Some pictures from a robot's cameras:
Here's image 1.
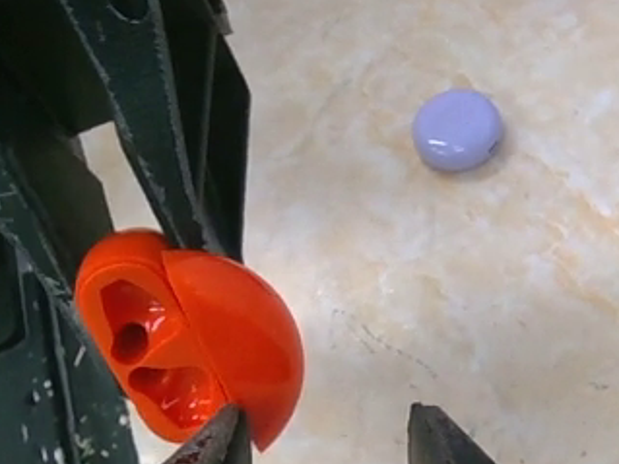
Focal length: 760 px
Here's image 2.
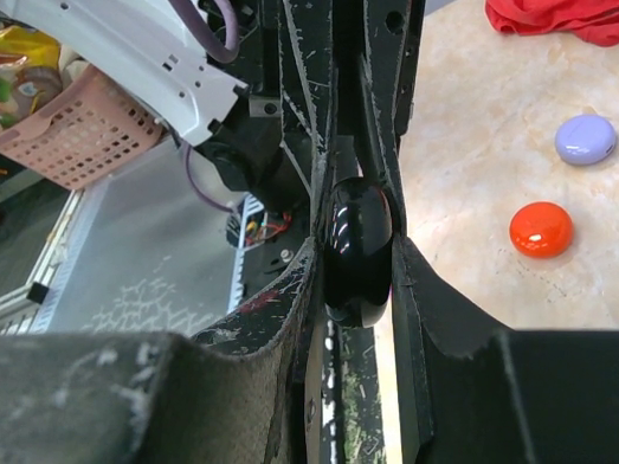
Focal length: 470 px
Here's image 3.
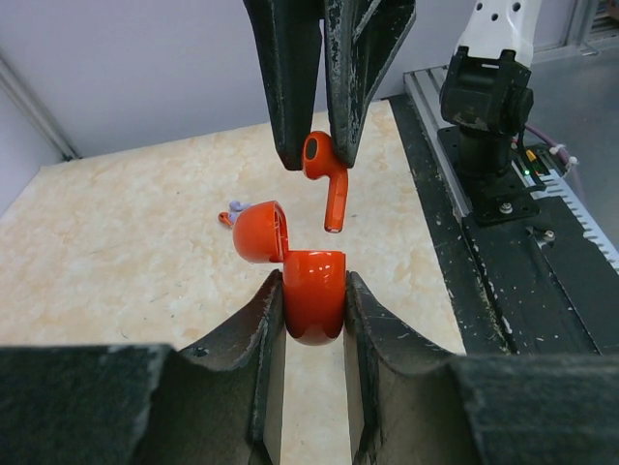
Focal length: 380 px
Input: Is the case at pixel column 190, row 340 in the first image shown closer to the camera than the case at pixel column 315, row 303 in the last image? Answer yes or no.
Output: no
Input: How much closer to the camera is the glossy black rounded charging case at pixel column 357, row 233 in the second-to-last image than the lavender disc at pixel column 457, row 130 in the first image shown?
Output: 285mm
